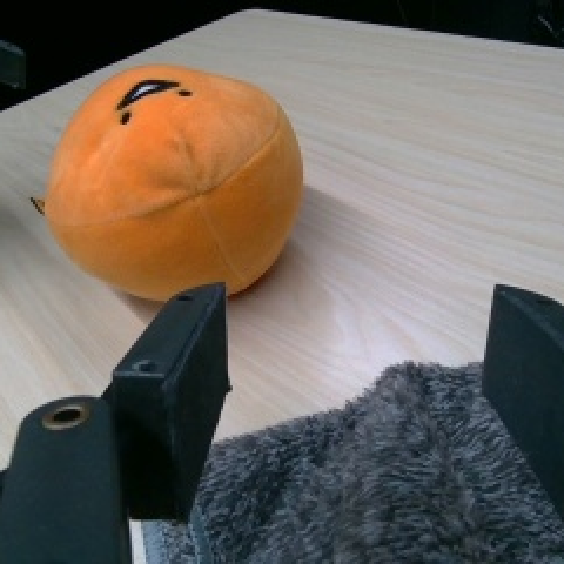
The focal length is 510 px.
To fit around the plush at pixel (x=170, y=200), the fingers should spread 4.3 in.
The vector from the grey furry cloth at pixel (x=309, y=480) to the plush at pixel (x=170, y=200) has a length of 4.6 in.
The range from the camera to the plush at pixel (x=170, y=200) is 8.0 in.
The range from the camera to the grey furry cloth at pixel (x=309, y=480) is 6.2 in.
